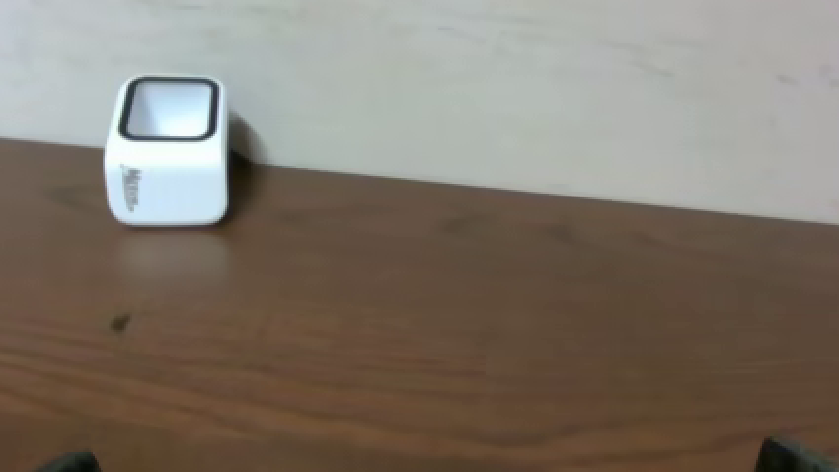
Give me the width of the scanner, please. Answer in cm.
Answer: 8.6
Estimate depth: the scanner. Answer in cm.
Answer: 46.1
